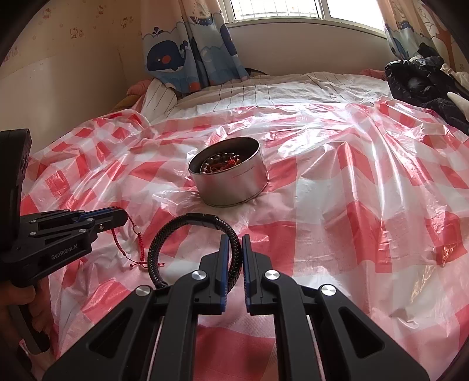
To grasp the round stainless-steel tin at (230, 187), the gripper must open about 8.5 centimetres.
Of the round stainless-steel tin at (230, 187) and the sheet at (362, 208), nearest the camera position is the sheet.
